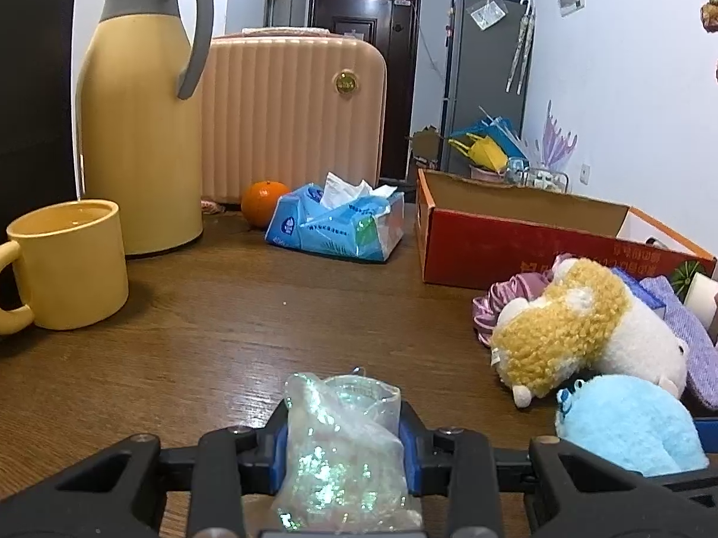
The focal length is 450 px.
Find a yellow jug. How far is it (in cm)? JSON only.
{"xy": [139, 107], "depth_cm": 35.8}
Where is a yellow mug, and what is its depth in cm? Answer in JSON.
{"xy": [63, 252], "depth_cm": 26.3}
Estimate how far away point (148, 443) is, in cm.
8.6
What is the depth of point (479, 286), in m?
0.40
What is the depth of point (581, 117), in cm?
178.1
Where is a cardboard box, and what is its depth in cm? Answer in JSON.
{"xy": [482, 233], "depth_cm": 37.3}
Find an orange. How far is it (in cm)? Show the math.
Position in the image: (258, 204)
Edges: (248, 222), (273, 181)
Span in pixels = sqrt((273 - 248)^2 + (222 - 181)^2) = 48 px
Real span: about 5.7 cm
Depth = focal length * real span / span in pixels = 450 * 5.7 / 48 = 53.4 cm
